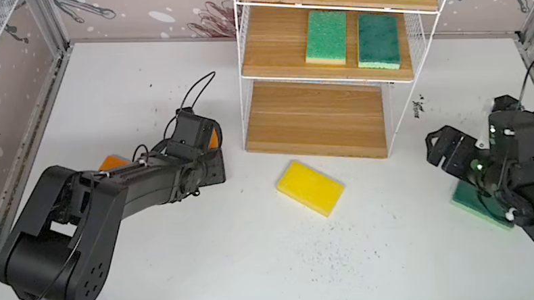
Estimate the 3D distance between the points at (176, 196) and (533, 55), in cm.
101.6
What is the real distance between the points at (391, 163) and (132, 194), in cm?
59.0
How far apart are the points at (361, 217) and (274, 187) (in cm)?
17.5
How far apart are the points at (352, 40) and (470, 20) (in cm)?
50.0
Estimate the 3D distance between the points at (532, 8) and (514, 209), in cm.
78.4
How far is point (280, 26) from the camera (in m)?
0.921
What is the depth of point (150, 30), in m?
1.257
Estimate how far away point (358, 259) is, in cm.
88.4
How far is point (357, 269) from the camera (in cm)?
86.6
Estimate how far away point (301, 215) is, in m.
0.937
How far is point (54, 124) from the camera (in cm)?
108.1
